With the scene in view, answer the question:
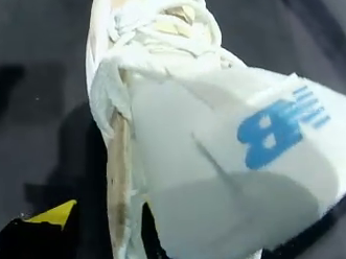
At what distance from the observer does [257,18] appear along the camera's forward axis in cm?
22.5

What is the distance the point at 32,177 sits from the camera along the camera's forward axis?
0.162 m

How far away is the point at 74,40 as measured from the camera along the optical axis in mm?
178

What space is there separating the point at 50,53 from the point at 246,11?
218 mm

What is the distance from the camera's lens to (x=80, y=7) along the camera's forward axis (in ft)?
0.595

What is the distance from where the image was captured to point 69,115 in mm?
173

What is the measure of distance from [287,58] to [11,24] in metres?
0.309

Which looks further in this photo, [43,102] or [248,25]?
[248,25]

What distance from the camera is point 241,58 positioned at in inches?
8.40

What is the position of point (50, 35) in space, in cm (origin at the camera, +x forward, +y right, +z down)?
(17.3, -11.3, -9.2)

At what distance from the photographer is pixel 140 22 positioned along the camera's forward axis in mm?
109

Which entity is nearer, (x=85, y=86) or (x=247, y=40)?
(x=85, y=86)

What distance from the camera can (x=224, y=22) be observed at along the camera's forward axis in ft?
0.700

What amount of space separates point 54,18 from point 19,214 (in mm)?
197

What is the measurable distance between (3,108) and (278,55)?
0.295 m

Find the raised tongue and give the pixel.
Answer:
(240, 165)

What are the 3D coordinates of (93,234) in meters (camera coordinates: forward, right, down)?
(0.171, -0.065, 0.095)
